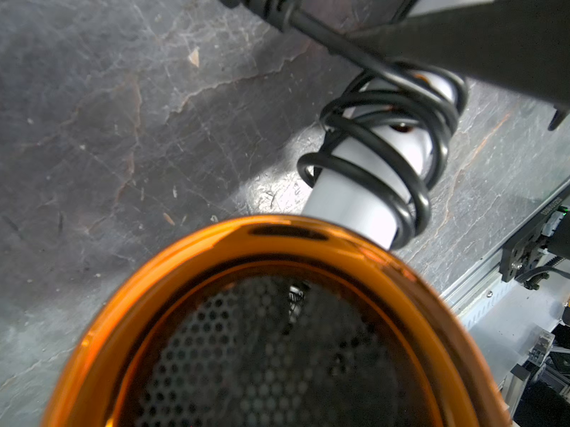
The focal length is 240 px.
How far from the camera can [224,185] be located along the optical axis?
0.372 ft

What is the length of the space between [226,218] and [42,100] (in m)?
0.08

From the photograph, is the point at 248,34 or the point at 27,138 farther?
the point at 248,34

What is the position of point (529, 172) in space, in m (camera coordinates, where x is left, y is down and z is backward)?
(-0.275, -0.043, -0.280)

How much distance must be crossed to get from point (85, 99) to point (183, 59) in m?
0.04

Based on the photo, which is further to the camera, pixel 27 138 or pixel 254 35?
pixel 254 35

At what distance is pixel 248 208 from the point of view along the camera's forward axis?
12.4cm

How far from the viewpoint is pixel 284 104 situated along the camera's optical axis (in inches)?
4.48

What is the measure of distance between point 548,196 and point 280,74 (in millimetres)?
424

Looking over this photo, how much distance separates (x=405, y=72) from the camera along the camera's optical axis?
0.07 metres

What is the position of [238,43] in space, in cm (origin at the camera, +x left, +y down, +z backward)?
(1.9, -6.5, -9.6)

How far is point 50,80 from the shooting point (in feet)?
0.24

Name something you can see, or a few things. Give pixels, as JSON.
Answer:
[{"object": "handle", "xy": [356, 199]}]

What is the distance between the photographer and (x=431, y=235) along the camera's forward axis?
222mm

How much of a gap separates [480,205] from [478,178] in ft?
0.12

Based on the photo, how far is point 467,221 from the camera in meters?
0.25

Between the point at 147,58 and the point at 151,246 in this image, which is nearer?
the point at 147,58

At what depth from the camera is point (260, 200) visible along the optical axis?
0.12m
